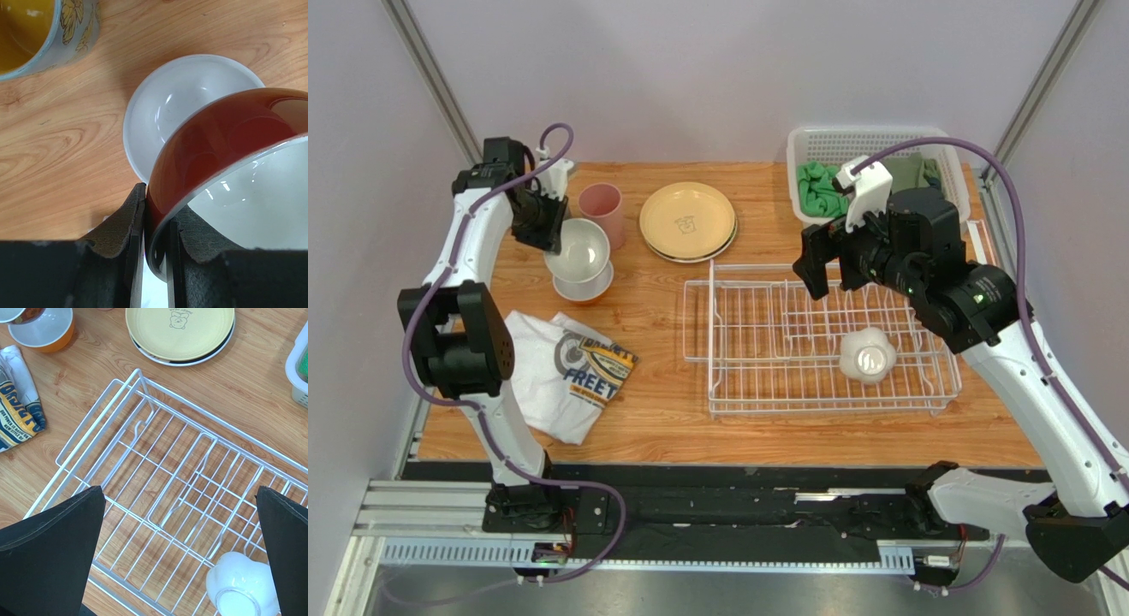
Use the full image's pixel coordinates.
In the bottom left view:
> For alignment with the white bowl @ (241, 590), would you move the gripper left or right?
right
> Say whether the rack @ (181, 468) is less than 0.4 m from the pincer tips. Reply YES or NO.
YES
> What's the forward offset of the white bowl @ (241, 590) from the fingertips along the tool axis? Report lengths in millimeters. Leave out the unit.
5
